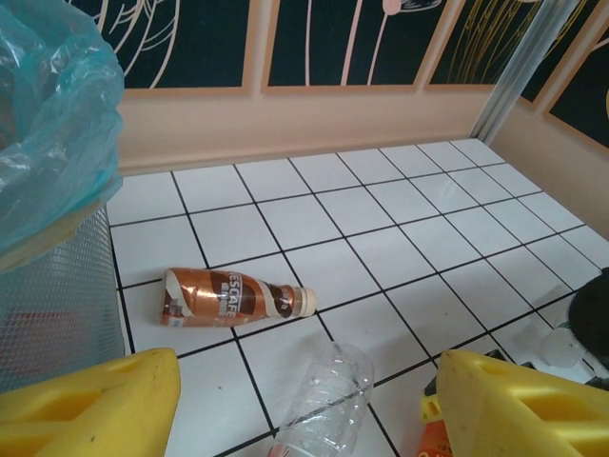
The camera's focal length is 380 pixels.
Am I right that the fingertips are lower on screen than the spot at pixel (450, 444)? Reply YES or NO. NO.
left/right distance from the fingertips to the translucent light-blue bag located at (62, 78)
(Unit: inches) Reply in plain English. Maybe 4.5 inches to the left.
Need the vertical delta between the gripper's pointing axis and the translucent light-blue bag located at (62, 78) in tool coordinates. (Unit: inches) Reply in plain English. Moving 2.3 inches up aligns it.
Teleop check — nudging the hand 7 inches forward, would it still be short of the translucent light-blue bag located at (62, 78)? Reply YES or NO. NO.
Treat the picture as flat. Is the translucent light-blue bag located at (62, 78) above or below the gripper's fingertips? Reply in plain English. In the picture, the translucent light-blue bag located at (62, 78) is above the gripper's fingertips.
